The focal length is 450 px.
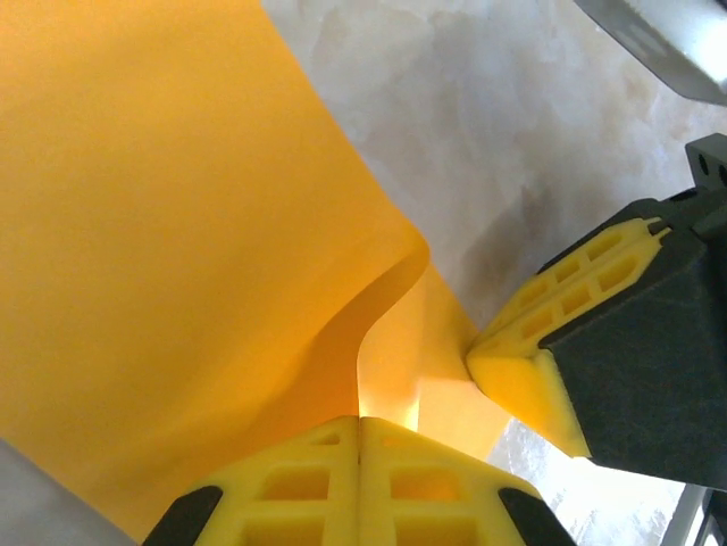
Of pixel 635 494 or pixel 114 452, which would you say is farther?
pixel 635 494

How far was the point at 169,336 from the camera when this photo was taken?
9.5cm

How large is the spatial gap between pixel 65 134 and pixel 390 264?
0.267ft

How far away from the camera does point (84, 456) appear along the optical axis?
0.086 m

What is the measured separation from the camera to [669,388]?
9.6cm

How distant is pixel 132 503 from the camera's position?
0.090 meters

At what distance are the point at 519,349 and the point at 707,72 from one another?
69 millimetres

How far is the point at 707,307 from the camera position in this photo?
3.46 inches

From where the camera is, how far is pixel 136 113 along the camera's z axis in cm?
9.3

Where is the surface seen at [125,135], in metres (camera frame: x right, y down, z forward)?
(-0.048, -0.029, 0.092)

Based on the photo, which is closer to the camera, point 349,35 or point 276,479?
point 276,479

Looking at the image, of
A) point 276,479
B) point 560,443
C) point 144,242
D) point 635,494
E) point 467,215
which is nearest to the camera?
point 276,479

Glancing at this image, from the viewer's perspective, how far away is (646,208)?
0.403 feet

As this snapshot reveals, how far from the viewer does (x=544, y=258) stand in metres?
0.166

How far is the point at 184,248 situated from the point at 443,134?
8.7 centimetres

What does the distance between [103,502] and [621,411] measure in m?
0.113

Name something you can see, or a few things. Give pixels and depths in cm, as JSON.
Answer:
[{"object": "paper", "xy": [170, 228], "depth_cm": 9.6}]

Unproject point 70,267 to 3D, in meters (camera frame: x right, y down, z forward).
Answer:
(-0.055, -0.002, 0.086)
